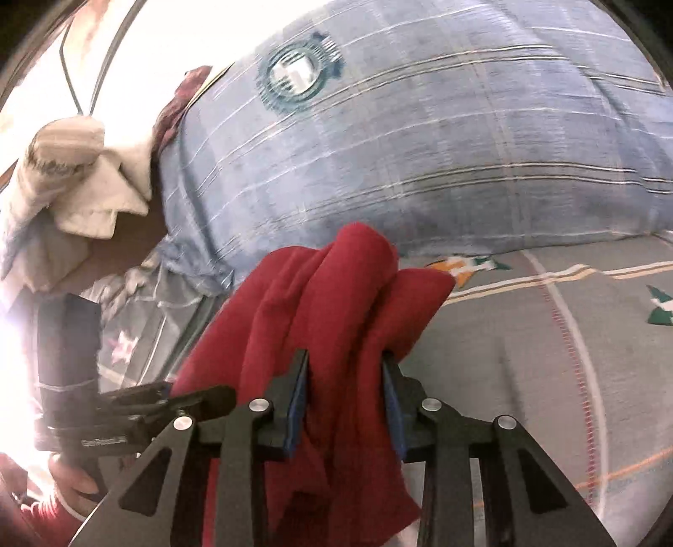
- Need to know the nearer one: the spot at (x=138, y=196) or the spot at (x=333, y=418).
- The spot at (x=333, y=418)
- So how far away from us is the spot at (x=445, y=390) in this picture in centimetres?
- Approximately 18.1 cm
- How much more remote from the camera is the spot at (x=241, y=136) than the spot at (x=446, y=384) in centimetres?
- Approximately 19.4 cm
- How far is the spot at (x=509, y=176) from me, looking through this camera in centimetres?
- Approximately 23.9 cm
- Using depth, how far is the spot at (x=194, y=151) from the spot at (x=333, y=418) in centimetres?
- Approximately 56.1 cm
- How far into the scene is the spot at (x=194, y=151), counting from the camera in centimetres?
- Approximately 43.7 cm
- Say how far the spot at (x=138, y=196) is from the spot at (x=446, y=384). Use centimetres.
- Approximately 75.3 cm
